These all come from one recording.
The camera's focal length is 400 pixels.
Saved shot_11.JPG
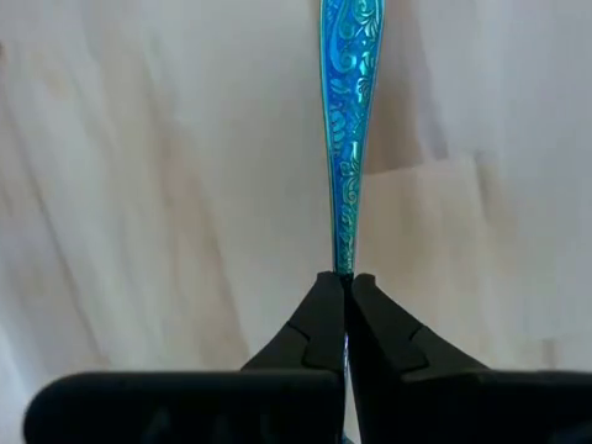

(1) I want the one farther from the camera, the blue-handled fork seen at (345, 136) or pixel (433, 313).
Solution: Pixel (433, 313).
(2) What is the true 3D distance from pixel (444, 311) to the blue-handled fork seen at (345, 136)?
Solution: Roughly 2.5 in.
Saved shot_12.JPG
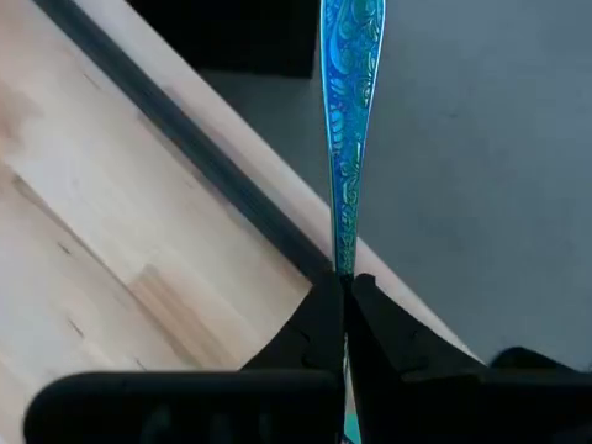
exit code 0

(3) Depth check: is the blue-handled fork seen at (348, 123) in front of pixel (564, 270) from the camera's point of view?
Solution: Yes.
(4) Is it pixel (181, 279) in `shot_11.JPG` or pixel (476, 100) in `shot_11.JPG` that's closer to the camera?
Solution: Pixel (476, 100) in `shot_11.JPG`.
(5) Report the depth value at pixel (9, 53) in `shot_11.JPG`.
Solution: Roughly 4.9 in.
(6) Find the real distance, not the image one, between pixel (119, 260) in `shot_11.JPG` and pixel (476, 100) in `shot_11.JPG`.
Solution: Roughly 4.8 in.
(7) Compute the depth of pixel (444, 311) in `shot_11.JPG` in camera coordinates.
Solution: Roughly 4.8 in.
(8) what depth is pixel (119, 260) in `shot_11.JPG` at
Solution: Roughly 5.2 in.
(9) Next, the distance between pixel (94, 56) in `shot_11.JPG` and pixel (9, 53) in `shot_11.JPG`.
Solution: Roughly 1.1 in.
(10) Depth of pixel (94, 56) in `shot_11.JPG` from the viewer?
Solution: Roughly 4.7 in.
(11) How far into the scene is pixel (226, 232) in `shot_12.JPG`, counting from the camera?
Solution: Roughly 11.1 in.
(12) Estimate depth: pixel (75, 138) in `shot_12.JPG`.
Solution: Roughly 11.3 in.
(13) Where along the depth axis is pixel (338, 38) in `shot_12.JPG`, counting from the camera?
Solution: Roughly 4.2 in.
